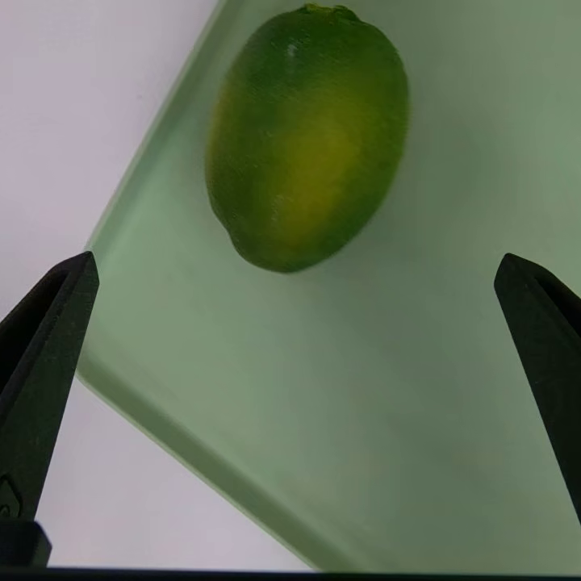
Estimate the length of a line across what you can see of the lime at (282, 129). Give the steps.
Actual size ≈ 6.2 cm
Edges: (215, 107), (397, 168)
Size in pixels = sqrt((397 - 215)^2 + (168 - 107)^2) = 192 px
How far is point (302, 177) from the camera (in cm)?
15.8
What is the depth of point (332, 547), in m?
0.229
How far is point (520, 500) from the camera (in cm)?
20.7
